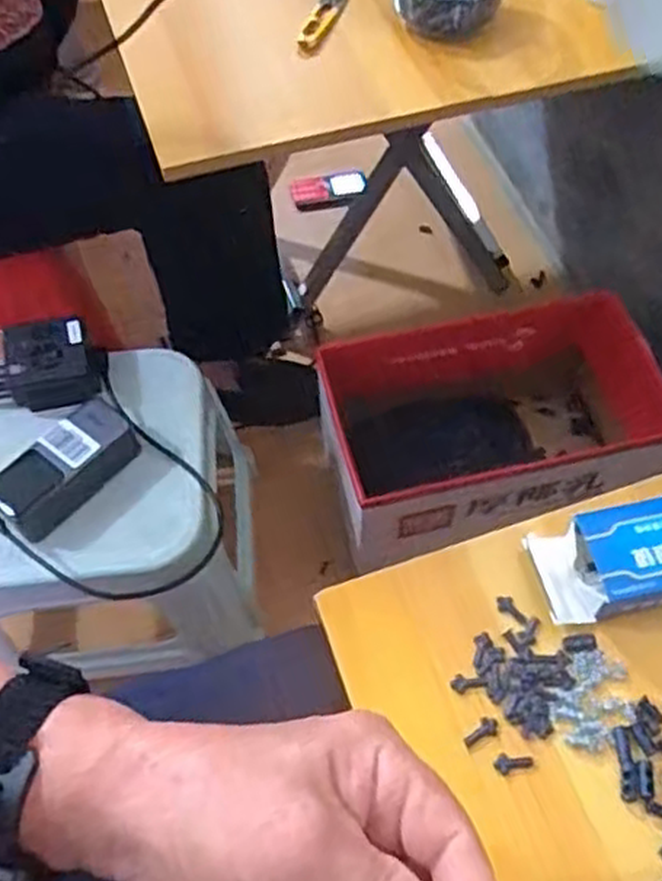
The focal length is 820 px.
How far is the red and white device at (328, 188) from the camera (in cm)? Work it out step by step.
Opposite edges: (290, 197), (367, 184)
Real size ≈ 12.9 cm
Size in pixels = √((367 - 290)² + (197 - 184)²) = 78 px
Depth = focal length × real size / size in pixels = 820 × 12.9 / 78 = 135.6 cm
